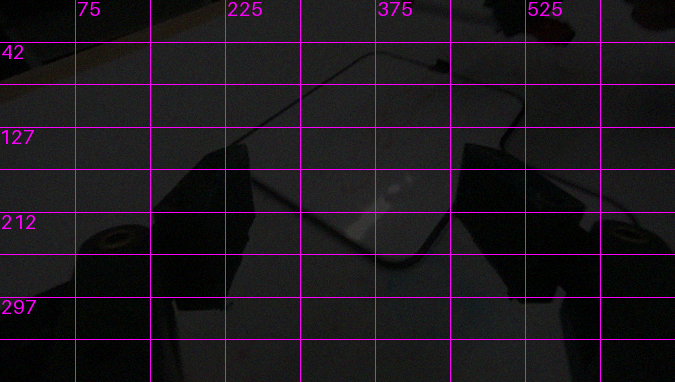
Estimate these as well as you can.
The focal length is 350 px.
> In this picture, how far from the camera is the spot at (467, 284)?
Its depth is about 7.1 inches.
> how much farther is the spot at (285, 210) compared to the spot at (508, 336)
Depth difference is 2.2 inches.
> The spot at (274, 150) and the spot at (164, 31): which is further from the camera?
That would be the spot at (164, 31).
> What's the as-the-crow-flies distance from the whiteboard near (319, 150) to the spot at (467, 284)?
It comes to 5.2 inches.
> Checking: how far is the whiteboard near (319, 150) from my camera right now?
9.8 inches.
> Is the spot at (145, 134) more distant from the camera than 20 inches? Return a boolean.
false
